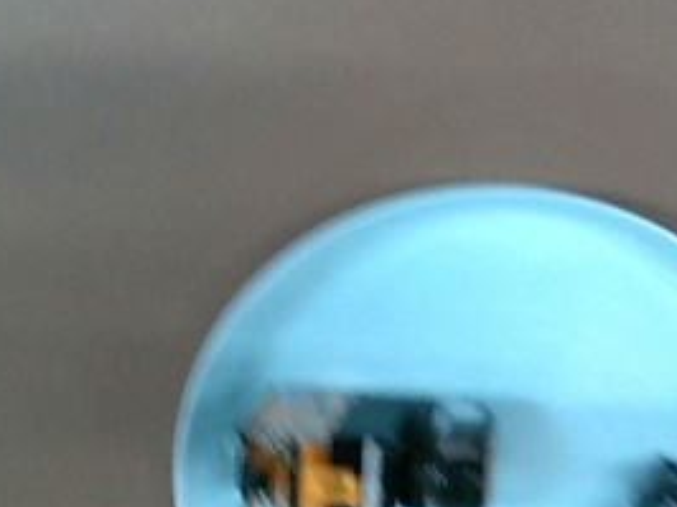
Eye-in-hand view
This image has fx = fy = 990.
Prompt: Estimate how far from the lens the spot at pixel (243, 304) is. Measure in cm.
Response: Around 28 centimetres.

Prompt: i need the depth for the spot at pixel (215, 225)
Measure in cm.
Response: Around 29 centimetres.

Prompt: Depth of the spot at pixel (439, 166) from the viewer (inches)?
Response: Around 11 inches.

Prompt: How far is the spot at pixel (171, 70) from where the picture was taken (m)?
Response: Around 0.28 metres.

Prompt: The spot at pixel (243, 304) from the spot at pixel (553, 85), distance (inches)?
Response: Around 4 inches.

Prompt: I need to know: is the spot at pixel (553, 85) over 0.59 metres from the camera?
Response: No.

